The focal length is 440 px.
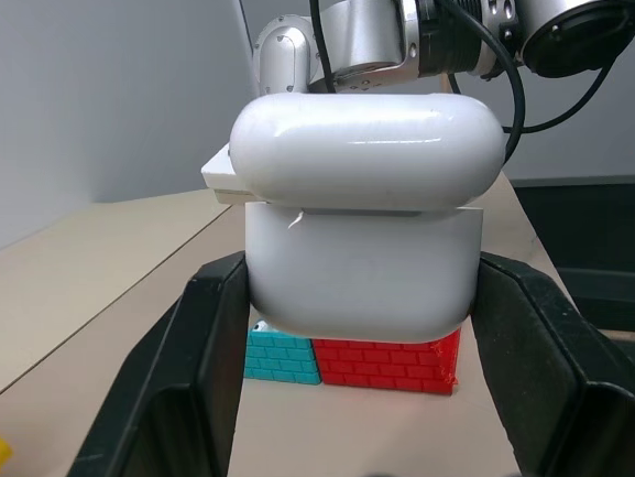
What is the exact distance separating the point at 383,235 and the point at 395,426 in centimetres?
15.2

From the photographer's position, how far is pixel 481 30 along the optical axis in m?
0.280

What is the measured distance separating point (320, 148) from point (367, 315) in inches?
1.42

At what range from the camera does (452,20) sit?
29.0 cm

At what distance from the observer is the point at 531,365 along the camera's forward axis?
0.069m

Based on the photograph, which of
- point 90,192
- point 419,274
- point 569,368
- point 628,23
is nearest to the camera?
point 569,368

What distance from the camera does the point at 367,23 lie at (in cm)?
29.3

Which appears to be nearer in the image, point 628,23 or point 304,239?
point 304,239

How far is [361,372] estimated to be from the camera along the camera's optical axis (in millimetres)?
231

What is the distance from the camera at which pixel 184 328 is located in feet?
0.222

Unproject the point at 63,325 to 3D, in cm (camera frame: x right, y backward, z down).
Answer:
(-23.0, -38.6, 7.9)

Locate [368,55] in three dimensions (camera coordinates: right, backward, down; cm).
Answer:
(3.5, -29.5, -12.5)

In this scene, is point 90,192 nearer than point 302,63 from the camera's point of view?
No

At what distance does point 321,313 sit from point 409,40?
0.261 metres

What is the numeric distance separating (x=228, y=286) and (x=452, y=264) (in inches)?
1.75

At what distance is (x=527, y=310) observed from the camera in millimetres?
72

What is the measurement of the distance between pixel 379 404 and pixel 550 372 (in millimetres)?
171

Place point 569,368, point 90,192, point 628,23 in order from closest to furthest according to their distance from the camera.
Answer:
point 569,368 < point 628,23 < point 90,192

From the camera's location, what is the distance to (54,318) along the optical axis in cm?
40.2

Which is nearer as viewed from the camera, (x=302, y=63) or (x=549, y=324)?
(x=549, y=324)

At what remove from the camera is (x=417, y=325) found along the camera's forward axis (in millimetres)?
89

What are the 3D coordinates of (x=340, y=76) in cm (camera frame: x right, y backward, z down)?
(1.7, -30.9, -11.5)

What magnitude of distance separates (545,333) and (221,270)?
2.31 inches
